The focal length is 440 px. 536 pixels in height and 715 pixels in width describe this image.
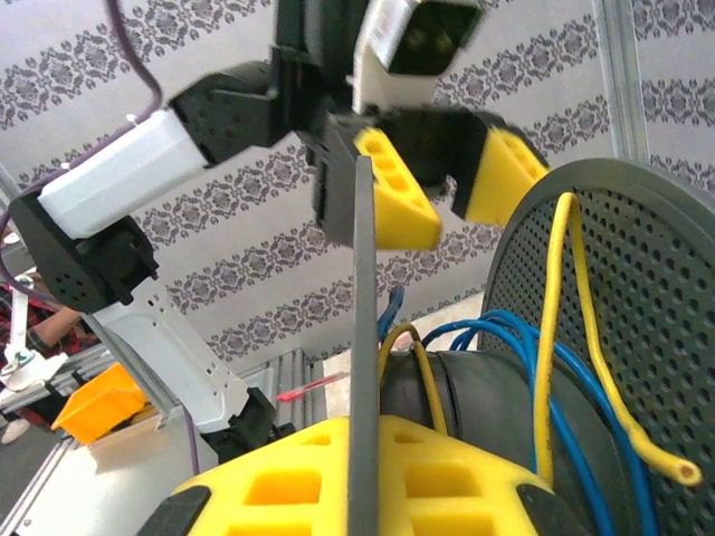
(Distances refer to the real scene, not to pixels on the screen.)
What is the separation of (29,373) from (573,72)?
154.8 centimetres

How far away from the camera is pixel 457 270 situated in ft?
2.894

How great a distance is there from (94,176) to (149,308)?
5.91 inches

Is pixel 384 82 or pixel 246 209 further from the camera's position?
pixel 246 209

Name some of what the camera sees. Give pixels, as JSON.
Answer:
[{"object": "yellow cable", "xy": [550, 335]}]

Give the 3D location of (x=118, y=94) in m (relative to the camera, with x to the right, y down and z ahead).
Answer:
(-0.375, -0.280, 0.684)

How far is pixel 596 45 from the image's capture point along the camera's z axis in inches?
29.07

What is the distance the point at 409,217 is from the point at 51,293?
0.404 metres

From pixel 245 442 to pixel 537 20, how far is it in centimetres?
77.7

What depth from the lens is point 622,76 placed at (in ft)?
2.442

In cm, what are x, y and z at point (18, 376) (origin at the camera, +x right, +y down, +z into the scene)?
(-97.8, 30.0, 125.2)

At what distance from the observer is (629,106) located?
2.509 ft

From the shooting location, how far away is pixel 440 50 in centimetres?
22.7

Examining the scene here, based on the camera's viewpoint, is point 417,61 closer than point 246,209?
Yes

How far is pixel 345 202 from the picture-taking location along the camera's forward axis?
20.6 centimetres

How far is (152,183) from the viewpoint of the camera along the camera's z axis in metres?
0.362

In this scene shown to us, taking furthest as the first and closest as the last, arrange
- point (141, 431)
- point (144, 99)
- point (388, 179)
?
point (141, 431), point (144, 99), point (388, 179)

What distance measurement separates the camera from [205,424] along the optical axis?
0.519 meters
